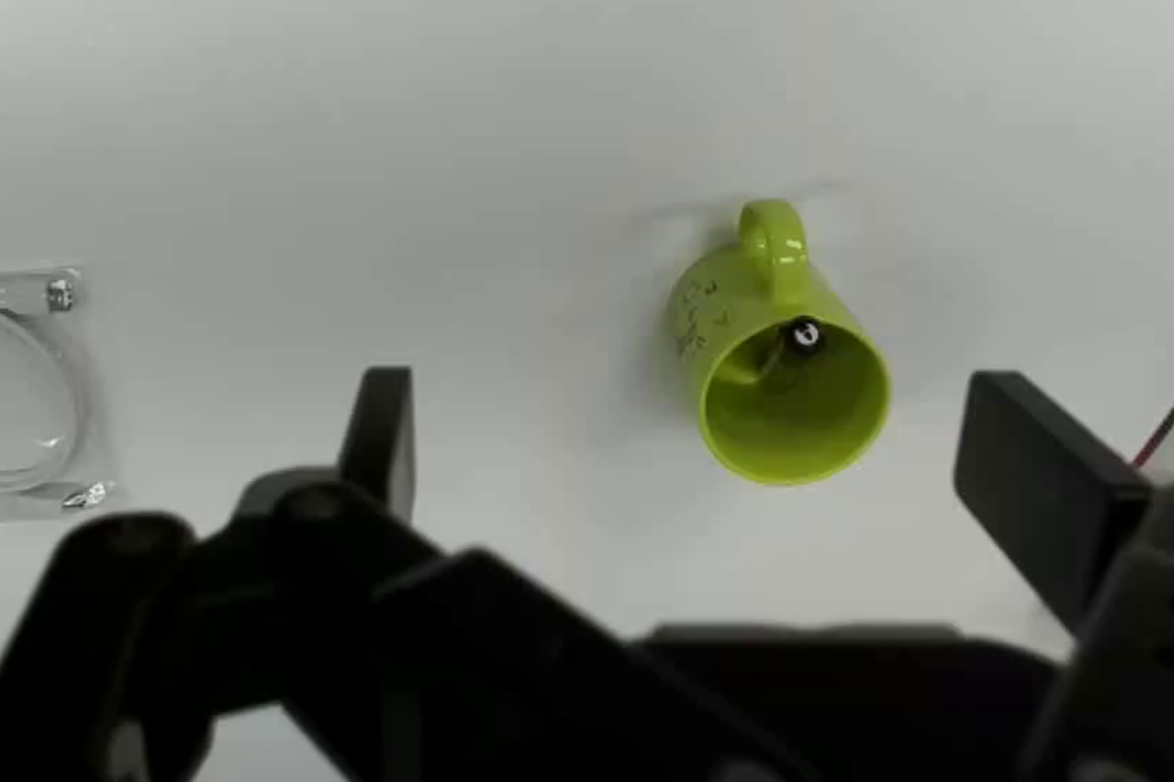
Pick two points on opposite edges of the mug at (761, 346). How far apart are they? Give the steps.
Real size ≈ 12.1 cm
Edge pixels: (708, 255), (836, 472)
Size in pixels = sqrt((836 - 708)^2 + (472 - 255)^2) = 252 px
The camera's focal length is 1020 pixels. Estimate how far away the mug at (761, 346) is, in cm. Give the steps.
Depth = focal length * real size / size in pixels = 1020 * 12.1 / 252 = 49.0 cm
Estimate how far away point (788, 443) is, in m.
0.48
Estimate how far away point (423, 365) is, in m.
0.55
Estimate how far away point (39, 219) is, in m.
0.52
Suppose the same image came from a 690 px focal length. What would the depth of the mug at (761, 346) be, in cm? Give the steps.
Depth = focal length * real size / size in pixels = 690 * 12.1 / 252 = 33.1 cm
